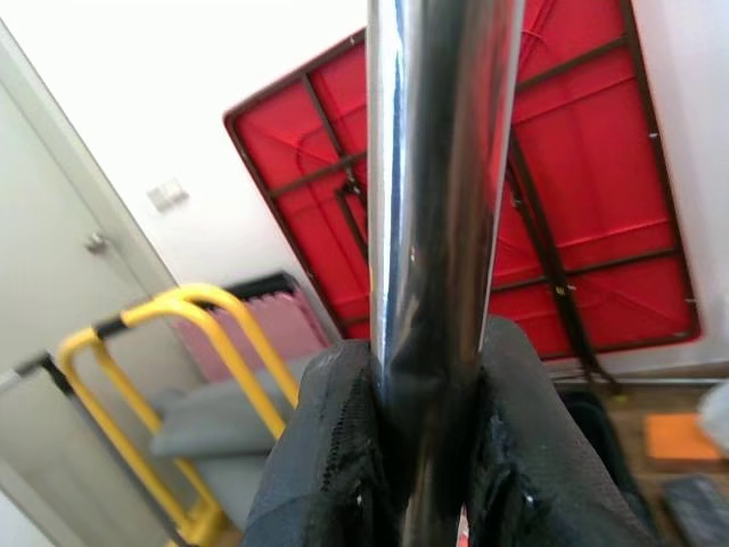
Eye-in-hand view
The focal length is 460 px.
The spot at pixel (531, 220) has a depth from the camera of 95 cm.
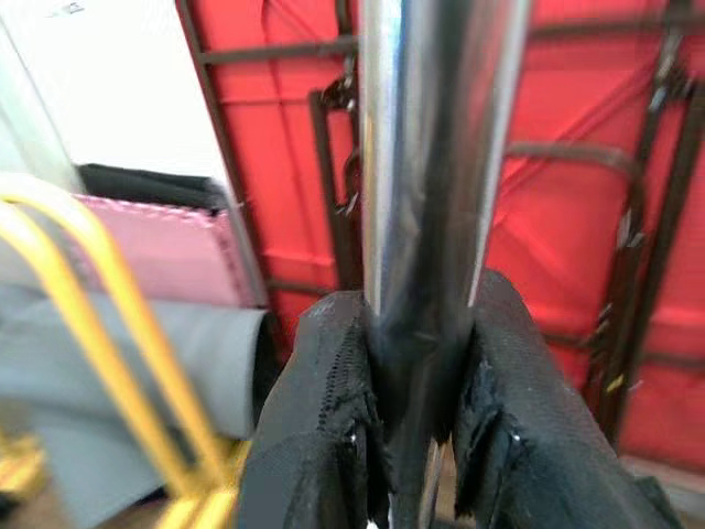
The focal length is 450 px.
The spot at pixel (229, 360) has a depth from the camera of 83 cm.
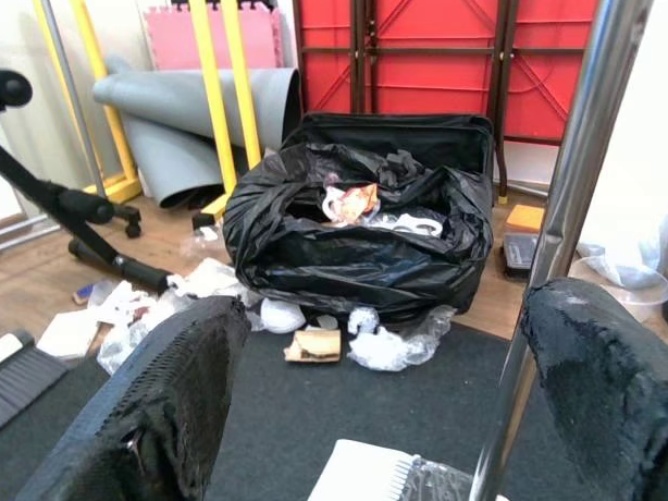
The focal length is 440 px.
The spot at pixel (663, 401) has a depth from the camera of 6 cm.
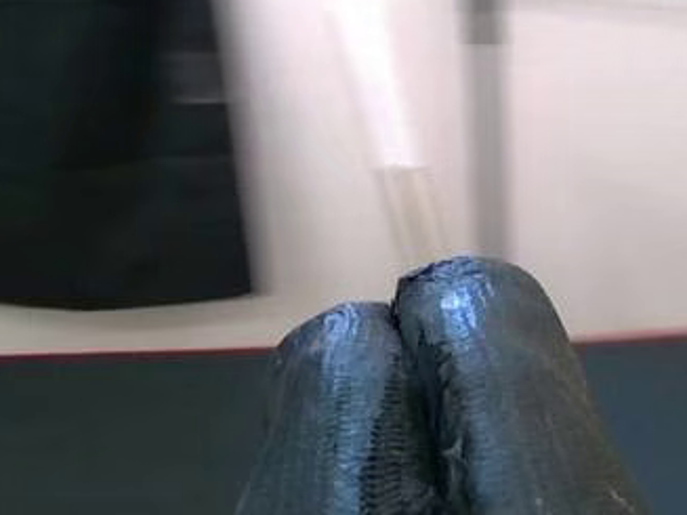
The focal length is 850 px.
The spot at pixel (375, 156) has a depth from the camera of 102 cm.
